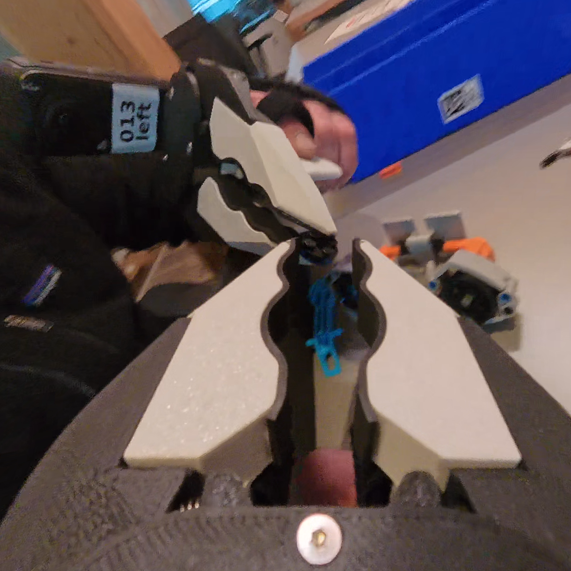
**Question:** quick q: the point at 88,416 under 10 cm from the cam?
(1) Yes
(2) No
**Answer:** 1

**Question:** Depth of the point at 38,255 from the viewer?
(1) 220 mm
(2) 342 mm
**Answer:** 2

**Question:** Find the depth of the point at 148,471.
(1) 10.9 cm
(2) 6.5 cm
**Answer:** 2

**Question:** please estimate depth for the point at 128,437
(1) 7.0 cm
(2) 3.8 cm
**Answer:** 1

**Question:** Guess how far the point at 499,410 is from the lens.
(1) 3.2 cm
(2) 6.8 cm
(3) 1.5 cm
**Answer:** 2

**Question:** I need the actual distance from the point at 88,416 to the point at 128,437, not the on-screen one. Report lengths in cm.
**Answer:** 1.0 cm

